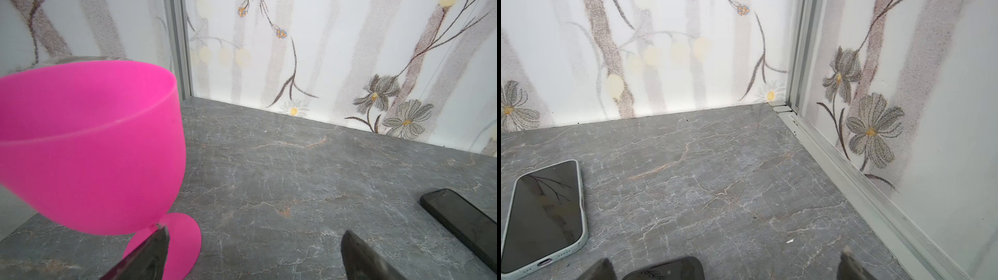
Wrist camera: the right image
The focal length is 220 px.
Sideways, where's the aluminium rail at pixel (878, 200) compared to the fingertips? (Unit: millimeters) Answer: 221 right
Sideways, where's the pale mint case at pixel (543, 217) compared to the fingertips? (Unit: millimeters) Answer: 202 left
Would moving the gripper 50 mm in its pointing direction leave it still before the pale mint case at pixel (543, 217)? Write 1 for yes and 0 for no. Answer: 1
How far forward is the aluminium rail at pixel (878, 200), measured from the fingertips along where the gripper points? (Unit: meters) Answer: 0.183
